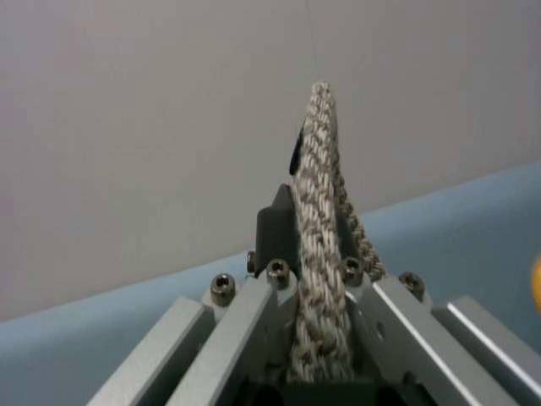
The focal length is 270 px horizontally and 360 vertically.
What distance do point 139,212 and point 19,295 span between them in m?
0.36

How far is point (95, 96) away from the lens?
2.108 ft

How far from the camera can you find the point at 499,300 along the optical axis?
55.1cm

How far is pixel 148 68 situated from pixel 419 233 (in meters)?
0.65

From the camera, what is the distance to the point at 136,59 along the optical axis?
2.072 feet

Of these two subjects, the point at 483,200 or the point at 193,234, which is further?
the point at 193,234

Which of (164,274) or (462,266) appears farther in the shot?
(164,274)

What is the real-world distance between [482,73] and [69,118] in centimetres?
98.9

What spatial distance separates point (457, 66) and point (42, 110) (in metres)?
0.99

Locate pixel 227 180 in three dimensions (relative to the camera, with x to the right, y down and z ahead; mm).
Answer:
(-98, -45, 673)

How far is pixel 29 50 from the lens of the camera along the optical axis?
0.62m

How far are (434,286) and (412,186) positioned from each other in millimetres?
204

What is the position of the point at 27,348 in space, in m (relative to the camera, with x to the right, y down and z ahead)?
(-0.519, 0.232, 0.586)

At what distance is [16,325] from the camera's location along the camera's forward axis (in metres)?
0.66

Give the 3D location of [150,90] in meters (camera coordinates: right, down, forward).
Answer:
(-0.278, -0.201, 0.642)

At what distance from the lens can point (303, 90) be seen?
0.65 metres

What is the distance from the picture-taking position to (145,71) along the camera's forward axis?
2.086 feet

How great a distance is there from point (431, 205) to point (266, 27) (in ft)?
1.52

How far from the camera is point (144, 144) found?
0.66 metres

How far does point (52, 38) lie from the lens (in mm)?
623
